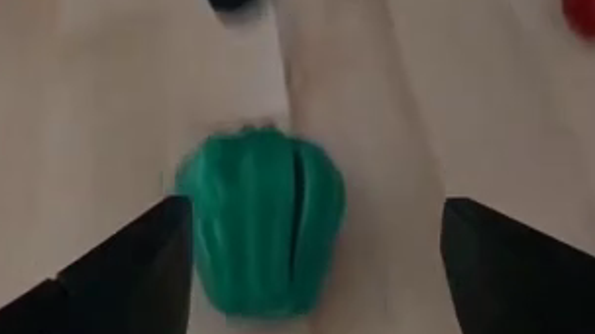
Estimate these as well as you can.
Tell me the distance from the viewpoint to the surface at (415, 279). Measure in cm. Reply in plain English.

The range from the camera to the surface at (415, 279) is 20.4 cm.

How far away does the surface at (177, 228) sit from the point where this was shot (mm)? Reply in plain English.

The estimated depth of the surface at (177, 228) from the camera is 92 mm.

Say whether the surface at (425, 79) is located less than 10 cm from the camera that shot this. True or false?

False.

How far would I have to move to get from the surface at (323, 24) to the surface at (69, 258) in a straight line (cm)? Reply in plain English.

A straight line from the surface at (323, 24) to the surface at (69, 258) would be 13.3 cm long.

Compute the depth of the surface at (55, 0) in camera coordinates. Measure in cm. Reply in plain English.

From where the picture was taken, the surface at (55, 0) is about 27.9 cm away.

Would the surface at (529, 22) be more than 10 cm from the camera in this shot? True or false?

True.

